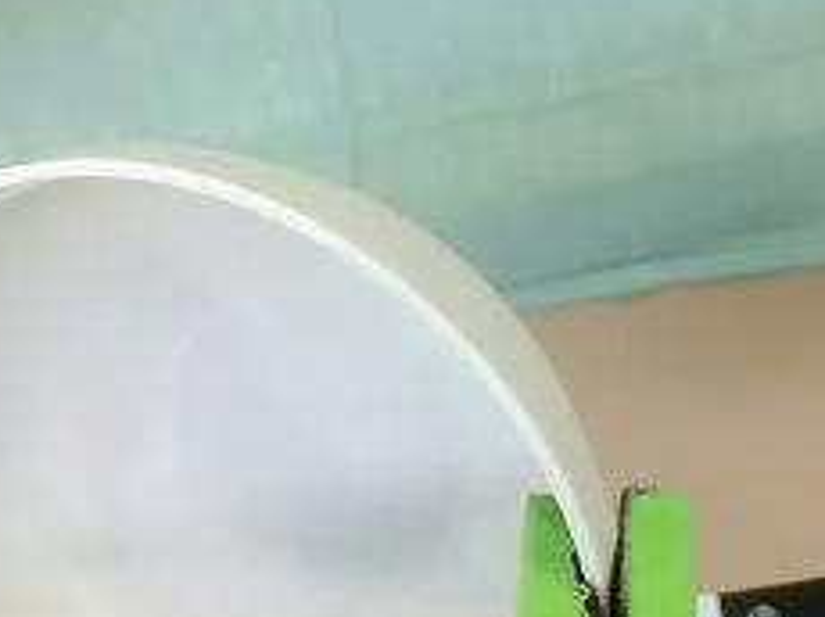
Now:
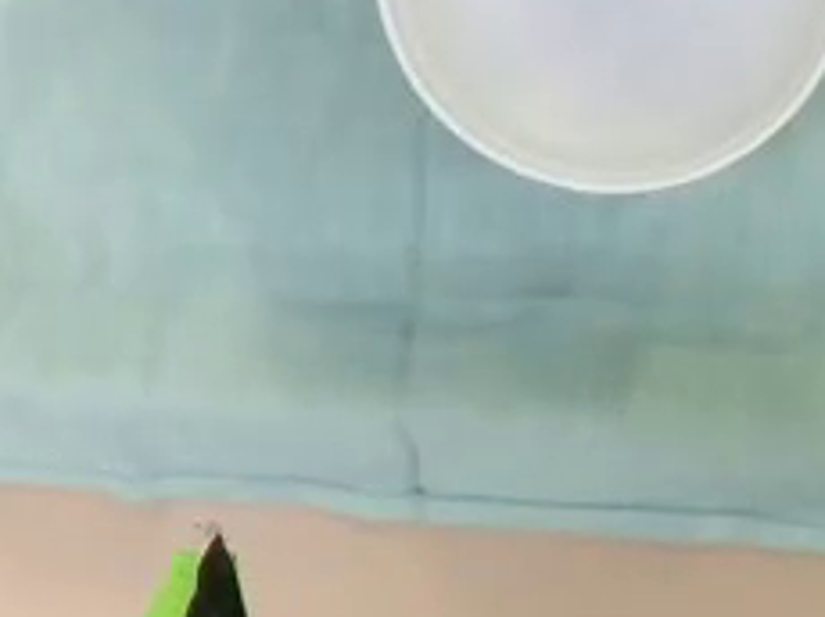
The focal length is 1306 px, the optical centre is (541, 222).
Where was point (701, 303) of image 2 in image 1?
[586, 86]
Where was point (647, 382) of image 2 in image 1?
[559, 162]
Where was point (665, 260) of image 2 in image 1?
[548, 58]
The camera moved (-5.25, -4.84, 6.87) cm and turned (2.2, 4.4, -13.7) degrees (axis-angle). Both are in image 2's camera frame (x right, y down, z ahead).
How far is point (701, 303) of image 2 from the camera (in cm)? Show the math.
Same point in image 1: (586, 86)
Lens distortion: small
With the camera's turn undone = (586, 86) rotated by (-2.2, -4.4, 13.7) degrees = (511, 139)
Parallax in x = 511 − 701 = -190 px
Pixels from centre = 511 − 541 = -30 px
Depth = (focal length × move right − pixels from centre × move ahead) / parallax = (1306 × (-5.25) − (-30) × 6.87) / (-190) = (-6856.5 − (-206.1)) / (-190) = -6650.4 / (-190) = 35.0 cm
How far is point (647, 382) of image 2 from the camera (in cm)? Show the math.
Same point in image 1: (559, 162)
Lens distortion: small
With the camera's turn undone = (559, 162) rotated by (-2.2, -4.4, 13.7) degrees = (467, 206)
Parallax in x = 467 − 647 = -180 px
Pixels from centre = 467 − 541 = -74 px
Depth = (focal length × move right − pixels from centre × move ahead) / parallax = (1306 × (-5.25) − (-74) × 6.87) / (-180) = (-6856.5 − (-508.38)) / (-180) = -6348.12 / (-180) = 35.3 cm
